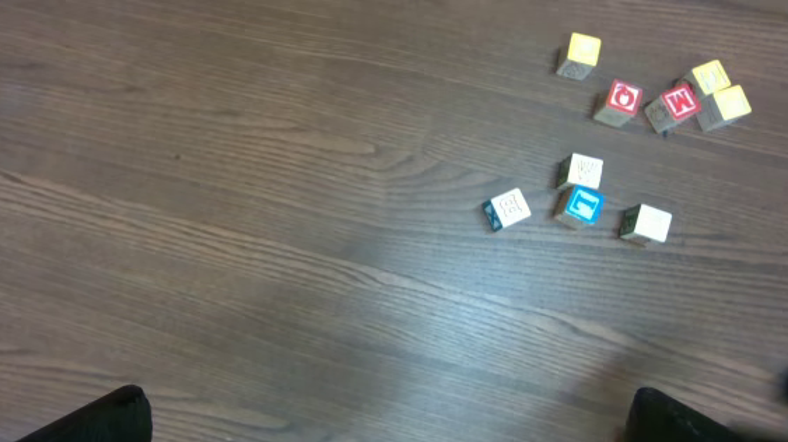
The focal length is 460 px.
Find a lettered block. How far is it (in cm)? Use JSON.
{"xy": [580, 56], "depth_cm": 45.0}
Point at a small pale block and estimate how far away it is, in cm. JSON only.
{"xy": [505, 209], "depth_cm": 42.8}
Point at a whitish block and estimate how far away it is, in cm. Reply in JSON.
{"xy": [582, 167], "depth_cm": 43.4}
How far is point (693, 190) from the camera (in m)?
0.463
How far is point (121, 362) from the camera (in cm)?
43.5
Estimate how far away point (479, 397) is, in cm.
43.4
